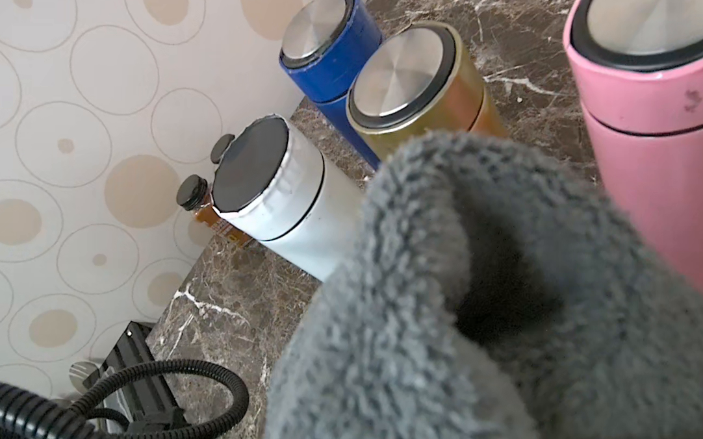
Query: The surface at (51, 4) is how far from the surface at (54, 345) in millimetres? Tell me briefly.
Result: 430 mm
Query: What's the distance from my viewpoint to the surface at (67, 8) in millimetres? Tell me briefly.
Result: 547 mm from the camera.
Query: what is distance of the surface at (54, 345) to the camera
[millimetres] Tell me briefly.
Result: About 645 mm.
